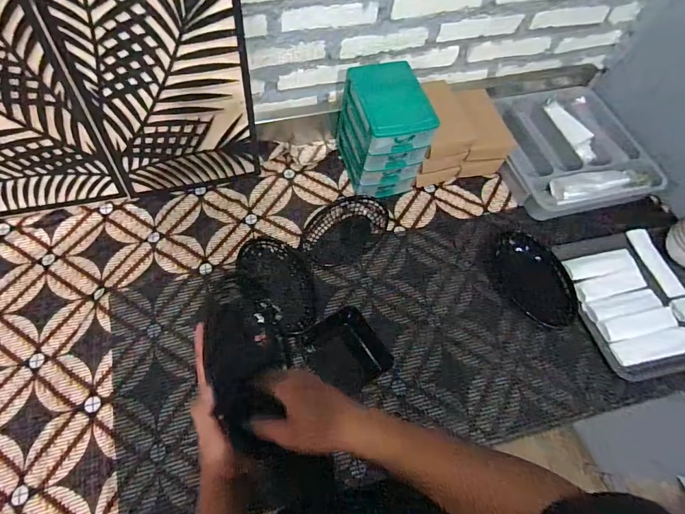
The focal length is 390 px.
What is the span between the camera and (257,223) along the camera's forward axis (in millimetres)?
836

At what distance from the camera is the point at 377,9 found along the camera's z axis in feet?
2.451

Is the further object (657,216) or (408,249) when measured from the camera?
(657,216)

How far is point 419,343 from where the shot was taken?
0.744 meters

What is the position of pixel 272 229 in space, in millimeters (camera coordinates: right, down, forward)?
(-154, -60, 835)

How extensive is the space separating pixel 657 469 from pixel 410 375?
3.819 feet

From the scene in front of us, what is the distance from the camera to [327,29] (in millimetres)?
749

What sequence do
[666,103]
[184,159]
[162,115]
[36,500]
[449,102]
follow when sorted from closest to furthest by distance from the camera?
1. [36,500]
2. [162,115]
3. [184,159]
4. [449,102]
5. [666,103]

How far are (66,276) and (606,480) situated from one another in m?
1.668

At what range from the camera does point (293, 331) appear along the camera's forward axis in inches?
28.54

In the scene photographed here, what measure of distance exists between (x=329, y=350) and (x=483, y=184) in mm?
555

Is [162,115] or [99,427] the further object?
[162,115]

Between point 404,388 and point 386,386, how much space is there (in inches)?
1.24

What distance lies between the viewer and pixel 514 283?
818 mm

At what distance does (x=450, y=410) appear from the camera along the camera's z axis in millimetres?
699

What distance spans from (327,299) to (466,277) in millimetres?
290

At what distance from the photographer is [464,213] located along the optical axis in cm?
90.7

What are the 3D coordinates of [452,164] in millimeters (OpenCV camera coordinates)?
(246, -212, 920)

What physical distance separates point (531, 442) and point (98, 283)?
1280 millimetres

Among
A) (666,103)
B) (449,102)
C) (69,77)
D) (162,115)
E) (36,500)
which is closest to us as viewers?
(36,500)

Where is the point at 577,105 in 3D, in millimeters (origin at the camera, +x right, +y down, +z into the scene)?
(602, -393, 1077)

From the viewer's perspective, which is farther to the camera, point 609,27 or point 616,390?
point 609,27

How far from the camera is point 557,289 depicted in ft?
2.651
